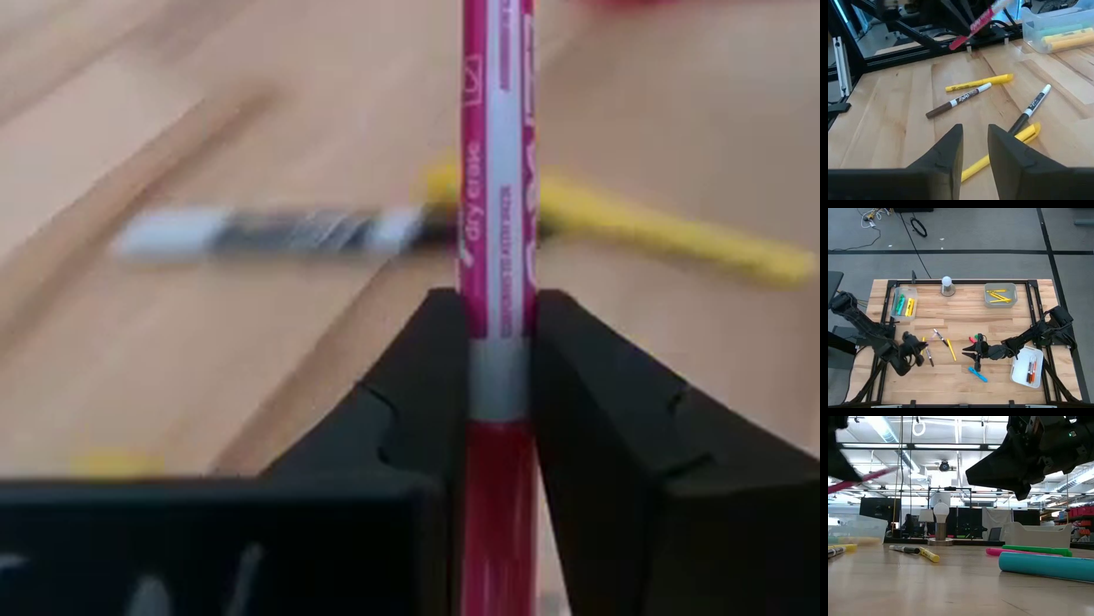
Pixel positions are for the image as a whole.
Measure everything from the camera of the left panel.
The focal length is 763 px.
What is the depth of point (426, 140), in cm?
27.5
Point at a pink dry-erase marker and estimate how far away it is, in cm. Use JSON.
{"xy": [496, 78], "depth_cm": 10.1}
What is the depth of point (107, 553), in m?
0.035
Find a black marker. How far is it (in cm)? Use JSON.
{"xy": [276, 231], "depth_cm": 24.6}
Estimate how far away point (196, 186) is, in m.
0.251
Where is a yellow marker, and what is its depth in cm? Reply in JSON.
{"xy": [664, 231], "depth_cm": 26.4}
